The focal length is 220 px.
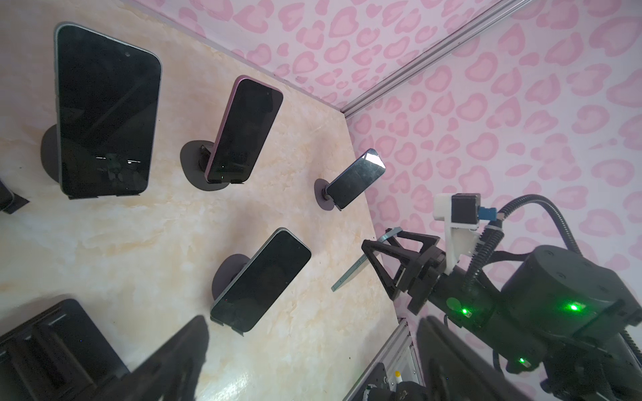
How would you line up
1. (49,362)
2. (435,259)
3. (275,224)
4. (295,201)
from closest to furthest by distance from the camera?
(49,362)
(435,259)
(275,224)
(295,201)

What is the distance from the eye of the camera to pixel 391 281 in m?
0.292

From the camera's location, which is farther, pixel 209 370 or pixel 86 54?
pixel 209 370

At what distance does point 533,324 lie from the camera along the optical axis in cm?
20.9

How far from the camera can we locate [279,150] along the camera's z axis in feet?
1.694

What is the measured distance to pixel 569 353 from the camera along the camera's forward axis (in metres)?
0.216

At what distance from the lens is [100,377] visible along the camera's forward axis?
0.221 metres

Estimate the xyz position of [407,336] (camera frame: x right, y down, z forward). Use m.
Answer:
(0.313, 0.417, 0.735)

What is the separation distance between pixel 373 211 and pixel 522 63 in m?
0.547

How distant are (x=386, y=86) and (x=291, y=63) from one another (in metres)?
0.350

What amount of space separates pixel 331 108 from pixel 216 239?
590 mm

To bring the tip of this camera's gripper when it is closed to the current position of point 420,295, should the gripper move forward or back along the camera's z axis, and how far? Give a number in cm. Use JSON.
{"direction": "forward", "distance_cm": 17.1}

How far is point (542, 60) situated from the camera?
0.546 meters

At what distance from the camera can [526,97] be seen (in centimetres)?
56.6

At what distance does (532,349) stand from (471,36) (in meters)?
0.722

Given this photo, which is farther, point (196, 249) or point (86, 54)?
point (196, 249)

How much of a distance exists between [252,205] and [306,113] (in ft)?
1.125

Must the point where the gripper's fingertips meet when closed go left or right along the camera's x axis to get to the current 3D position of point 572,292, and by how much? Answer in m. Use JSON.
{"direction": "right", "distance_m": 0.213}

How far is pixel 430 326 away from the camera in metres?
0.088

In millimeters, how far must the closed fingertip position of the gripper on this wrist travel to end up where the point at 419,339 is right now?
47

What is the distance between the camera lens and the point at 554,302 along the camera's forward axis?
0.192 m

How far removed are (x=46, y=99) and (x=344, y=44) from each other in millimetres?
566

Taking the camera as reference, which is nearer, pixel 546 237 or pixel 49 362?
pixel 49 362

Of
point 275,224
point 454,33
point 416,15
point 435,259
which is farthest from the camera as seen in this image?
point 454,33

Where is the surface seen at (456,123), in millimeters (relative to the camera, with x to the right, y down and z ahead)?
(429, -213, 663)

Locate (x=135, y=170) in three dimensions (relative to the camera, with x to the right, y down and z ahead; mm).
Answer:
(-198, -31, 251)

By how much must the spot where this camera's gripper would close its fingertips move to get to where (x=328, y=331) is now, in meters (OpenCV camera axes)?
(0.035, 0.211, 0.384)
